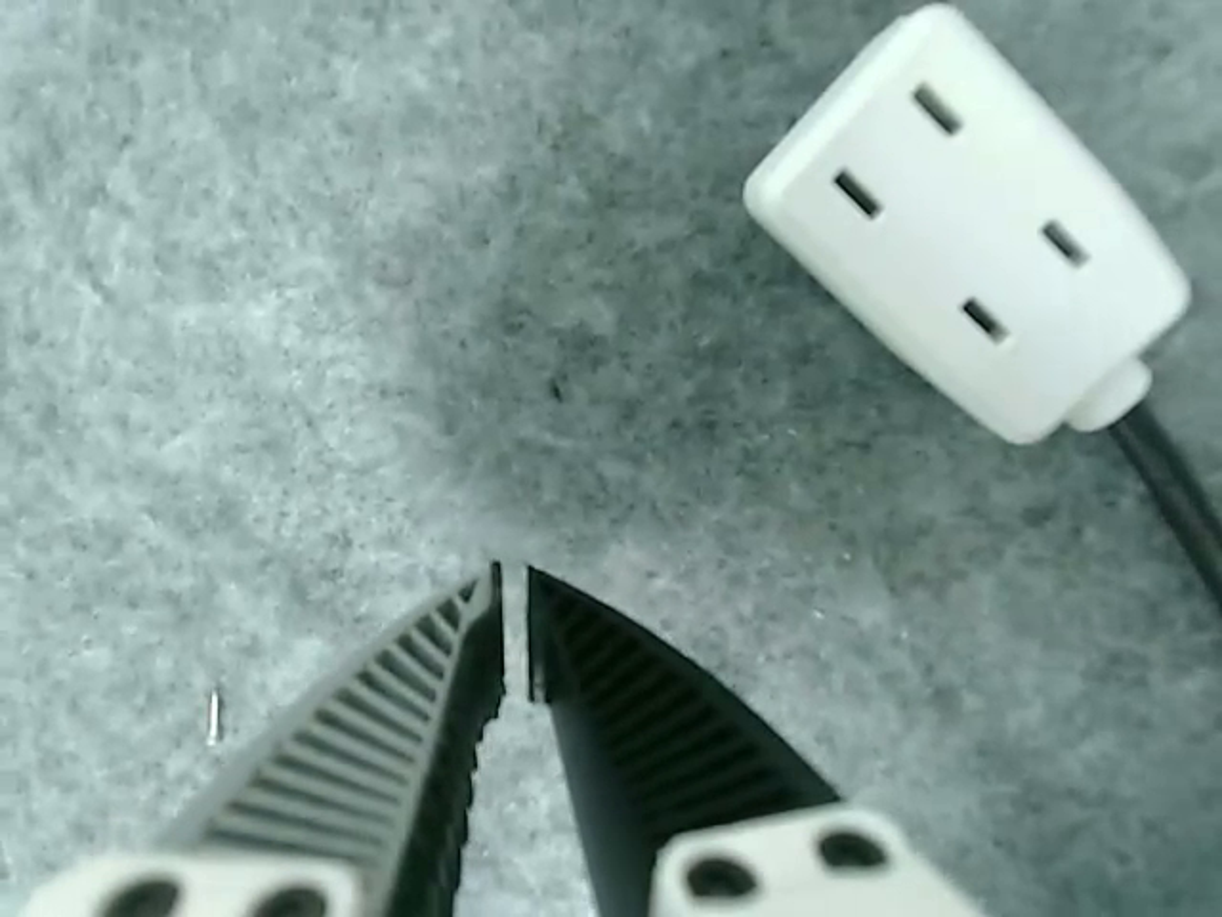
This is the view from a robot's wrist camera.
Input: Looking at this picture, how long is the white outlet socket block? (Unit: inches) Digits only.
Output: 2.2
